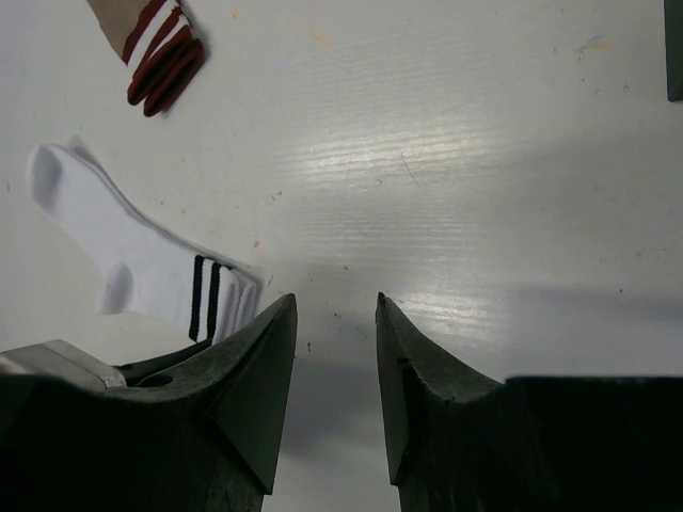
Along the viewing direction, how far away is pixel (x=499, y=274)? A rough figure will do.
Approx. 21 centimeters.
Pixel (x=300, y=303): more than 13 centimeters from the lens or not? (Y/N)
Y.
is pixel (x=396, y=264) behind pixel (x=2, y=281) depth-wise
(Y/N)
N.
